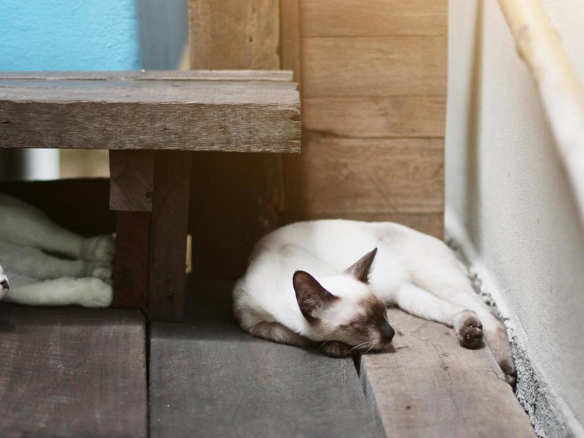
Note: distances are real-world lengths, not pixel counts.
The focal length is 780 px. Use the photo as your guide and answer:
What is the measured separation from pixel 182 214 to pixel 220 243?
2.28 ft

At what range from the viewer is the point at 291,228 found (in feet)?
9.86

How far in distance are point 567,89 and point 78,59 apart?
7.48 ft

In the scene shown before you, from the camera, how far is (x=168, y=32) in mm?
4418

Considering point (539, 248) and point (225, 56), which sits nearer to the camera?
point (539, 248)

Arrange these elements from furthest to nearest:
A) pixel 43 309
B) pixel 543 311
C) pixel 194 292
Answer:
pixel 194 292
pixel 43 309
pixel 543 311

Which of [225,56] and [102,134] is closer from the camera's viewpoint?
[102,134]

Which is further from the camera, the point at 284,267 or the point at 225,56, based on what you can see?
the point at 225,56

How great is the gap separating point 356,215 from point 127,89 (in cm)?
120

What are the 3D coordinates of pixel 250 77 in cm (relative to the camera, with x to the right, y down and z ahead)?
(-16, -54, 302)

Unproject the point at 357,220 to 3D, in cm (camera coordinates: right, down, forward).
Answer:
(28, 1, 333)

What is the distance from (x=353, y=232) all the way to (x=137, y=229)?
86 cm

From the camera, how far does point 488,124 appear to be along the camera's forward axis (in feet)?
9.73

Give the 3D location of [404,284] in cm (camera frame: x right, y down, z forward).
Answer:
(41, 24, 288)

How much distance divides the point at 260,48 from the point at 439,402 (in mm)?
1758

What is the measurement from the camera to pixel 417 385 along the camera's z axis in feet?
7.12

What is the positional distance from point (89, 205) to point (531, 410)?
6.64ft

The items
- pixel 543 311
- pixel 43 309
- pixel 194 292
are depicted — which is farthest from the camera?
pixel 194 292

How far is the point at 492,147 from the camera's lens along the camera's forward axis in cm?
290

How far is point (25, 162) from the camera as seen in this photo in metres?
4.18

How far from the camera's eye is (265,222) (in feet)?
10.8

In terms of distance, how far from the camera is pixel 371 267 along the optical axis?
9.18 ft

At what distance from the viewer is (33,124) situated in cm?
227
